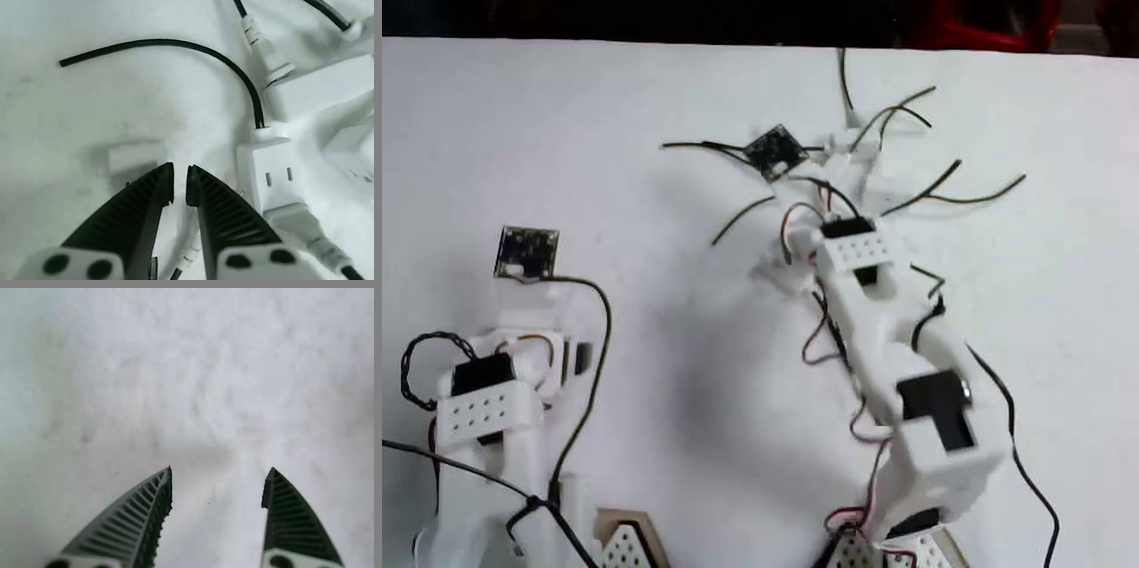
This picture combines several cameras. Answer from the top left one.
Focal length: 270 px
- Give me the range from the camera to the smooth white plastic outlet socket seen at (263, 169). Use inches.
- 5.4 inches
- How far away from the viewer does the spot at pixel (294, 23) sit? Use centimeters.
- 16.0 centimeters
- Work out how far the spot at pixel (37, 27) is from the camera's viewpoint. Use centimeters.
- 13.5 centimeters
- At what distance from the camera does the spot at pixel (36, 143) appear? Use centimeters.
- 13.6 centimeters
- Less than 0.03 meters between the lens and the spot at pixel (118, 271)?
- nope
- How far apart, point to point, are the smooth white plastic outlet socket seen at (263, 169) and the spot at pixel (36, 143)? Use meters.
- 0.116 meters
